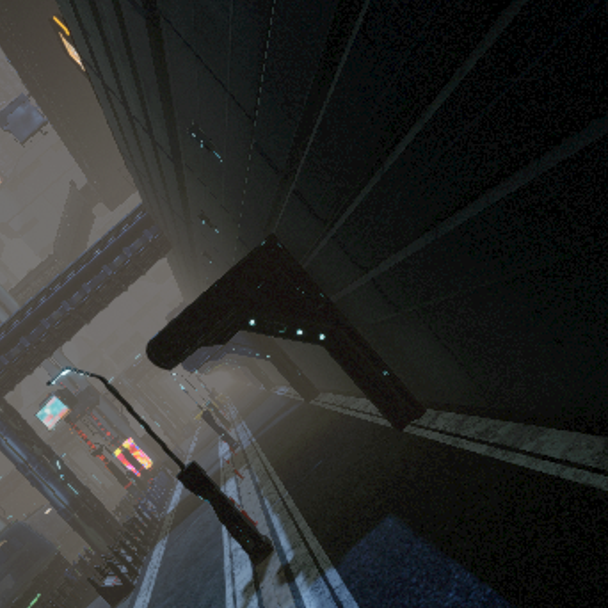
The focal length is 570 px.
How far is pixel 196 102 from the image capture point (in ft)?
35.9

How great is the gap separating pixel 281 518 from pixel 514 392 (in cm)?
669

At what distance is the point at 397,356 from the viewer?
1192cm

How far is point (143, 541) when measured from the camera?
22059 mm

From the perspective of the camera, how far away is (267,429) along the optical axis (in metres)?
26.2

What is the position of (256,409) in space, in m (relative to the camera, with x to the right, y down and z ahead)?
(-3.15, 7.12, 37.06)

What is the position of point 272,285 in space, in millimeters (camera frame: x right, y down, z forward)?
(-665, -326, 11881)

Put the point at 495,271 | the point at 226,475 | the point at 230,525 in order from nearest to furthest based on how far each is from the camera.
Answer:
the point at 495,271, the point at 230,525, the point at 226,475

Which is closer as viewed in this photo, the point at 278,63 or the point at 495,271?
the point at 495,271

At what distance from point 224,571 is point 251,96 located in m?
9.79

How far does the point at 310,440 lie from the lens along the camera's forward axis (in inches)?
697

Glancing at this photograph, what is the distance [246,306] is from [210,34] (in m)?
5.03

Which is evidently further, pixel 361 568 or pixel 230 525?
pixel 230 525

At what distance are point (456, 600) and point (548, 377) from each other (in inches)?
117

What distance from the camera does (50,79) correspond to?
115 ft

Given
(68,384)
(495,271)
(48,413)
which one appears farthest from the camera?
(68,384)

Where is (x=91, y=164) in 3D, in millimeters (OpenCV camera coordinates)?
(-17532, -11201, 47521)

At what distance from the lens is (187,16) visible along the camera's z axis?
8.58 m

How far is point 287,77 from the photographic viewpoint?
6901mm

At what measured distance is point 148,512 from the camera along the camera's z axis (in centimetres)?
2560

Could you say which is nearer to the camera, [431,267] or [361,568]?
[431,267]

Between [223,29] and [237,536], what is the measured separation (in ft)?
28.8

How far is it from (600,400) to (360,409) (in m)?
10.1
